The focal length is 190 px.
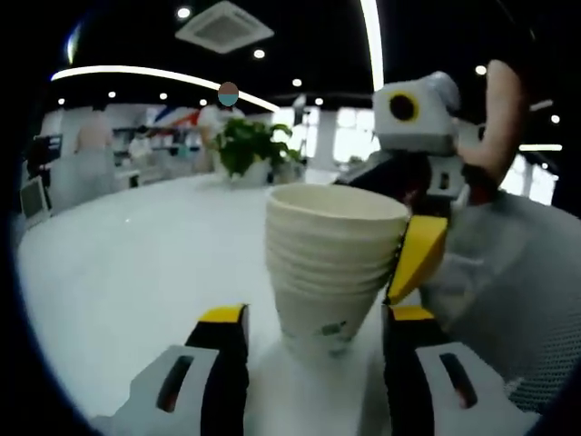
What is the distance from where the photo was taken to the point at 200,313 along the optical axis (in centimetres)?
14.3

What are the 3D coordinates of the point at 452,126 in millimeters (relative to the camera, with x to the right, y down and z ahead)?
(115, -77, 109)

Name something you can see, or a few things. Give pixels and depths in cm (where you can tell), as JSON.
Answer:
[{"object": "potted plant", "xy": [250, 145], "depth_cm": 66.6}, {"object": "white table", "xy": [127, 254]}]

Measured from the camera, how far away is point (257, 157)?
724 mm

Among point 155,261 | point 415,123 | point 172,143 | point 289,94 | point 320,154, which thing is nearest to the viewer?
point 415,123

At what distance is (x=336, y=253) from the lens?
72 millimetres

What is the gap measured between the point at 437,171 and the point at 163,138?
17.676 ft

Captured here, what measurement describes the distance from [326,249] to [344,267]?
0.011m

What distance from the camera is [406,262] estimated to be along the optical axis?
0.086 meters

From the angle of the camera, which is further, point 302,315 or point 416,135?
point 416,135

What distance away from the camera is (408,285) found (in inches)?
3.27

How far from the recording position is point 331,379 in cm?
10.1

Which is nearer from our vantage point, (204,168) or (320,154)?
(204,168)

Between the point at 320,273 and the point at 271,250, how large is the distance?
0.084 ft

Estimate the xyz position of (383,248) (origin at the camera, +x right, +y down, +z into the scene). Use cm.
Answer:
(3.1, 1.1, 7.6)

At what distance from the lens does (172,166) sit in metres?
2.309

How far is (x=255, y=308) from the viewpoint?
0.164m

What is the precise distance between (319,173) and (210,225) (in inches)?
55.81
